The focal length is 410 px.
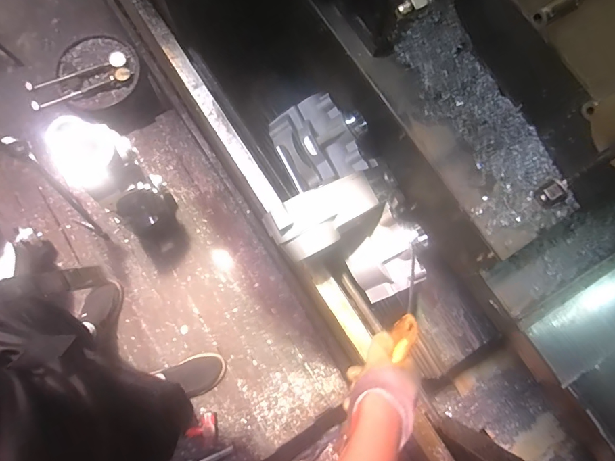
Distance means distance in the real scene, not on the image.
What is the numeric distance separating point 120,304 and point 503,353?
119.6 centimetres

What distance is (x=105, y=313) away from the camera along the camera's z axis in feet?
4.284

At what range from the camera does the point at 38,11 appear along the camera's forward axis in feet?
5.923

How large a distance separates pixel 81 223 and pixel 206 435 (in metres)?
0.801

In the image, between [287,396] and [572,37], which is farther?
[287,396]

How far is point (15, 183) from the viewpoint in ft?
5.135

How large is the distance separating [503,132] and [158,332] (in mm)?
1114

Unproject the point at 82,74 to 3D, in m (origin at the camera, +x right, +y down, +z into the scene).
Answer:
(-0.758, -0.528, 1.382)

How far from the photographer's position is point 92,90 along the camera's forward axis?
138.3 cm

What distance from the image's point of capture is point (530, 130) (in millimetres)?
792

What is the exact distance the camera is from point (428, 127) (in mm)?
829

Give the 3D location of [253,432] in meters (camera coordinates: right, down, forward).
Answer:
(-0.171, 0.637, 1.279)

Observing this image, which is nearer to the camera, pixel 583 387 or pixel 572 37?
pixel 572 37

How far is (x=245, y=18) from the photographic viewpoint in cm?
115.8

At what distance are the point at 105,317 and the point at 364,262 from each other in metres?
0.900

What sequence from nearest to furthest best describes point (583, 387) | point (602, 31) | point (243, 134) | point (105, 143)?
1. point (602, 31)
2. point (243, 134)
3. point (105, 143)
4. point (583, 387)

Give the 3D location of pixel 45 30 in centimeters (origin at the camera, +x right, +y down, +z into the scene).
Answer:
(-113.8, -87.1, 178.1)

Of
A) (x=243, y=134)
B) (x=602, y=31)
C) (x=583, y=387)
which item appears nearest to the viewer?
(x=602, y=31)

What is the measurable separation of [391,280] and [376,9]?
0.534m

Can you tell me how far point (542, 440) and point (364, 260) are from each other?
2.965 ft

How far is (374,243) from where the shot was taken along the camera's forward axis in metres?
0.870

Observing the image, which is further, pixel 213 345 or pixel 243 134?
pixel 213 345

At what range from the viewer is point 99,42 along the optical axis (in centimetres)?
141.0
